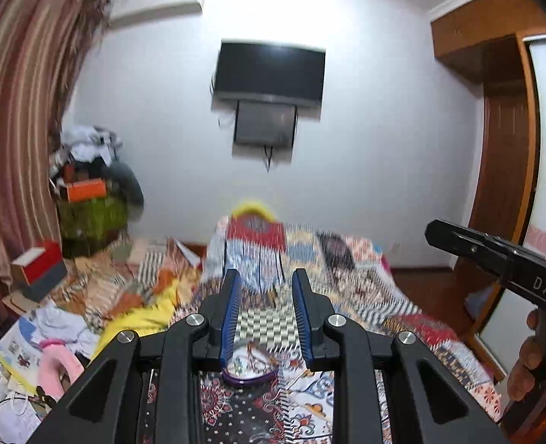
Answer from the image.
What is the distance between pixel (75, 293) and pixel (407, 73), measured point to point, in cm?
Somewhere around 247.2 cm.
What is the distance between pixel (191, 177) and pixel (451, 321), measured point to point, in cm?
Somewhere around 230.4 cm.
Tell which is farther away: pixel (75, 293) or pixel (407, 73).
My answer is pixel (407, 73).
